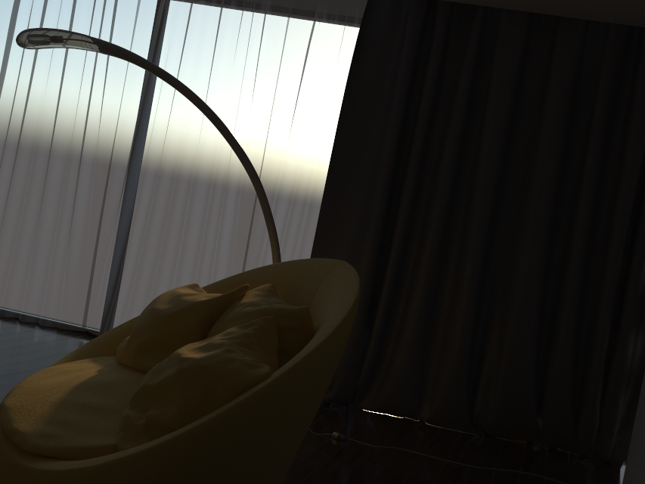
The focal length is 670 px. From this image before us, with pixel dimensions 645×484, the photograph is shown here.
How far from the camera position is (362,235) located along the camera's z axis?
13.2 ft

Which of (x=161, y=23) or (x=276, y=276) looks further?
(x=161, y=23)

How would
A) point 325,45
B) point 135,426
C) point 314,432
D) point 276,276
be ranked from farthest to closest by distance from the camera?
point 325,45 > point 314,432 > point 276,276 > point 135,426

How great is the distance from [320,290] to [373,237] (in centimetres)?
137

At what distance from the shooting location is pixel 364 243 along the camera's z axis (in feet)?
13.1

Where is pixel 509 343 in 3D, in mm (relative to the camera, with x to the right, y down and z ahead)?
(1101, 602, 3835)

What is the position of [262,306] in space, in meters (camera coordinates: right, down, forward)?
(-0.22, 0.24, 2.47)

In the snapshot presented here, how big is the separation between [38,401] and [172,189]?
2.62 m

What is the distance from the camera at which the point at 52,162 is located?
4.95 meters

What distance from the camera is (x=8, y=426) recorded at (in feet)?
7.08

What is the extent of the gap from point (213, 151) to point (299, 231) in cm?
82

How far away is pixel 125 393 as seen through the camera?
236 cm

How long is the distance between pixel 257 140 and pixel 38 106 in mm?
1663

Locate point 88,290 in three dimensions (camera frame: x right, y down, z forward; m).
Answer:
(-1.64, 0.35, 4.92)

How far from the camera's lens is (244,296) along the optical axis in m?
2.69

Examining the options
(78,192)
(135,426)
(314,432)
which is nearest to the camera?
(135,426)

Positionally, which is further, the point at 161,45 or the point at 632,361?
the point at 161,45

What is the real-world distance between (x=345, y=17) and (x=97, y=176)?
206 cm

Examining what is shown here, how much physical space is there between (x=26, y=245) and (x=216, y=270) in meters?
1.47

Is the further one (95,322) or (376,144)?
(95,322)

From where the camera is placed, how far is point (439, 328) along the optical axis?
13.3ft

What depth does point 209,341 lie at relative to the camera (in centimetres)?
222

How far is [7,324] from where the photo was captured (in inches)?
193
